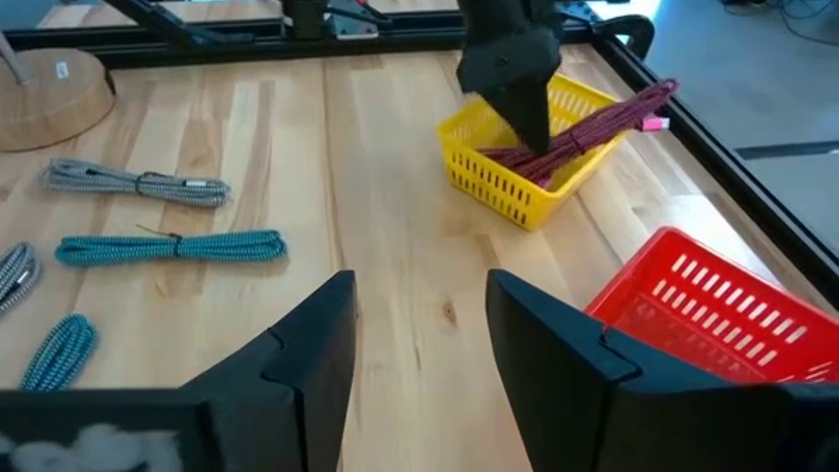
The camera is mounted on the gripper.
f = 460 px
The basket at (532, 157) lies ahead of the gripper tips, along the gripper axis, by 0.263 metres.
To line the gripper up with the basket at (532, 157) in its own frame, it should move 0.105 metres right and 0.027 metres down.
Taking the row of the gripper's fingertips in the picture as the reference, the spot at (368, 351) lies below it.
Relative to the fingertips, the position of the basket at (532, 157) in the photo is higher.
